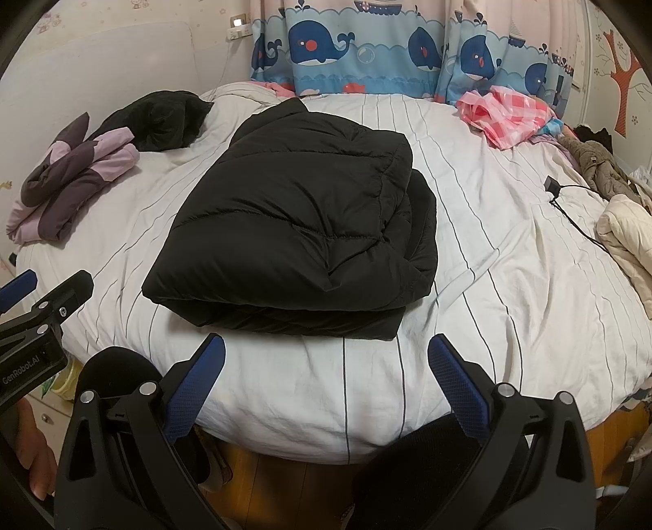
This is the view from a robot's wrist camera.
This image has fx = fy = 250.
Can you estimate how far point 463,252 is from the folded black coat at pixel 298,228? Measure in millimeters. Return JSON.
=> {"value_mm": 252}
